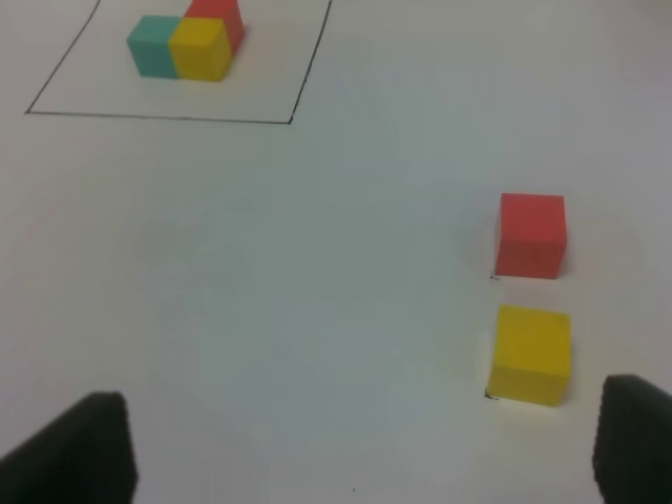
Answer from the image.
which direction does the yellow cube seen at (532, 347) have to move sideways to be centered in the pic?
left

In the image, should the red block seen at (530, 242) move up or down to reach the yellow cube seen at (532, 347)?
down

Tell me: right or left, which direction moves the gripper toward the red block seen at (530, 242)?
right

